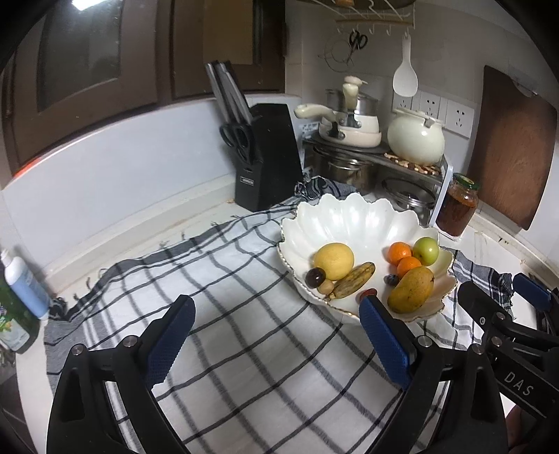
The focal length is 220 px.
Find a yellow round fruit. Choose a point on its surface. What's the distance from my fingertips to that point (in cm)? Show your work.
Where the fingertips would meet: at (276, 293), depth ≈ 13.1 cm
Yellow round fruit: at (334, 257), depth ≈ 28.6 cm
Forward = object depth - fingertip depth = 28.6 - 13.1 = 15.5 cm
Right of the fingertips ≈ 7.9 cm
Down from the fingertips ≈ -0.6 cm
Distance = sqrt(forward^2 + right^2 + down^2) = sqrt(15.5^2 + 7.9^2 + (-0.6)^2) = 17.4 cm
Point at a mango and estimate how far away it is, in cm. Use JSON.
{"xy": [414, 287], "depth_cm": 23.7}
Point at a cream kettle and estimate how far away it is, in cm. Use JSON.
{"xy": [416, 139], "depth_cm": 38.2}
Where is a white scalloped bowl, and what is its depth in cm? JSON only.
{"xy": [358, 222], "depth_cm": 39.9}
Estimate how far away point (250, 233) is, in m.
0.406
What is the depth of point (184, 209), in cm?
44.2
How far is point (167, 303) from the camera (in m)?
0.282
